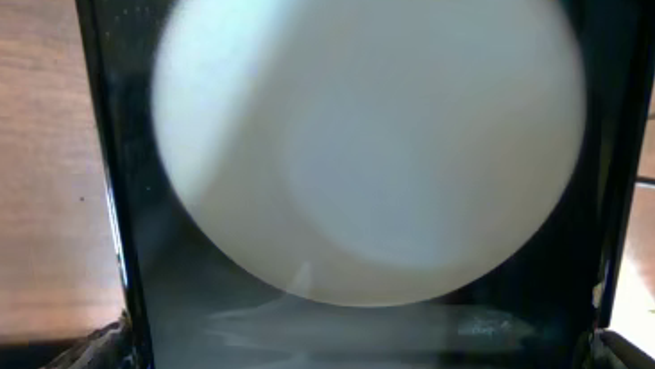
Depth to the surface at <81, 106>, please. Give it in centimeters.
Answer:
18.6 cm
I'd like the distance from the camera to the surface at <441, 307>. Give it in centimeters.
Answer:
8.6 cm
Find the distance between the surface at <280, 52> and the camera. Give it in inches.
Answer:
2.8 in
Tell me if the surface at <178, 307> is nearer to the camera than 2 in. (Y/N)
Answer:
N
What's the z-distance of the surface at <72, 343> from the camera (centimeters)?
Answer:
37.9 cm
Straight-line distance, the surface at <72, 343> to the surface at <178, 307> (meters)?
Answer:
0.331 m
